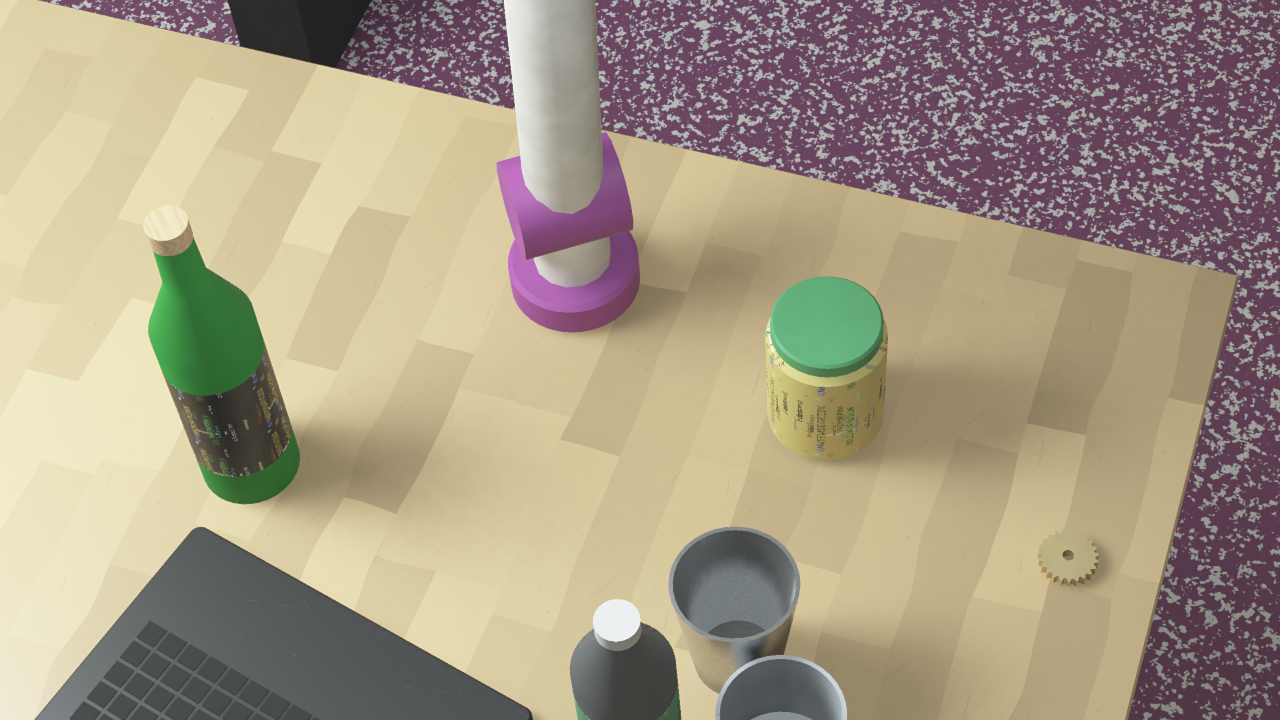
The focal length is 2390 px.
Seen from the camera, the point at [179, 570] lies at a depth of 1.78 m.
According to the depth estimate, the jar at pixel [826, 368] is 1.71 m from the camera.
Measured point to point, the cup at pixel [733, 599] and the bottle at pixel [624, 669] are 0.21 m apart.
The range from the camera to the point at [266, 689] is 1.71 m.
